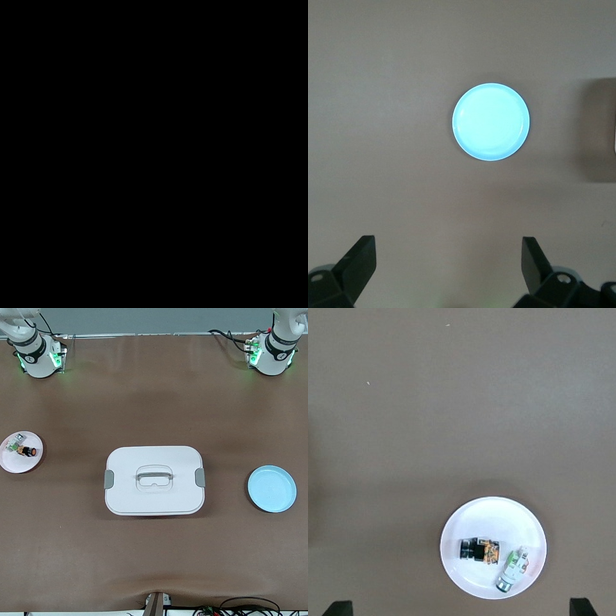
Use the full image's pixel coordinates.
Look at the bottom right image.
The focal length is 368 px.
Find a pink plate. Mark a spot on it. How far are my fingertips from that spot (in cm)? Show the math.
Where the fingertips would meet: pixel (460, 606), depth ≈ 16.4 cm
Pink plate: pixel (489, 518), depth ≈ 64.6 cm
Ahead = object depth − fingertip depth = 64.6 − 16.4 = 48.2 cm
Right of the fingertips ≈ 1.8 cm
Down from the fingertips ≈ 2.2 cm
Straight-line distance = √(ahead² + right² + down²) = √(48.2² + 1.8² + 2.2²) = 48.3 cm
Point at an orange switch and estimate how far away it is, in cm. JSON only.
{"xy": [483, 551], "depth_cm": 63.1}
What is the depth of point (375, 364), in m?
0.627
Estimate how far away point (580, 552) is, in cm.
65.3
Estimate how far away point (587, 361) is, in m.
0.614
